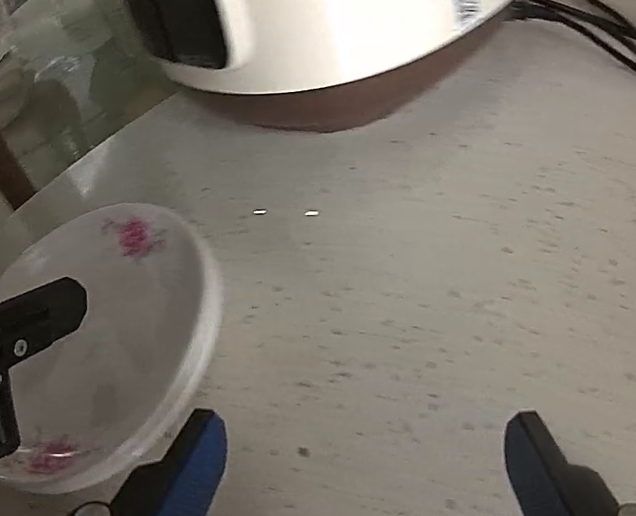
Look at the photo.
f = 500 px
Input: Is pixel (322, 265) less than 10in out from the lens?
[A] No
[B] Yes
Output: [B] Yes
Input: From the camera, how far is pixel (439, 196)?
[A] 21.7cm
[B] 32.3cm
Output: [A] 21.7cm
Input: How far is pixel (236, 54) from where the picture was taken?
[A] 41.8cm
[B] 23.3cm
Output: [B] 23.3cm
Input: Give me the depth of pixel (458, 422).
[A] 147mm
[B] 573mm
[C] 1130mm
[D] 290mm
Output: [A] 147mm
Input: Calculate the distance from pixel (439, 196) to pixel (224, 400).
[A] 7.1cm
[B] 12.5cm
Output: [B] 12.5cm
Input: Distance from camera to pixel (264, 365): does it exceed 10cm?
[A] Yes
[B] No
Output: [A] Yes
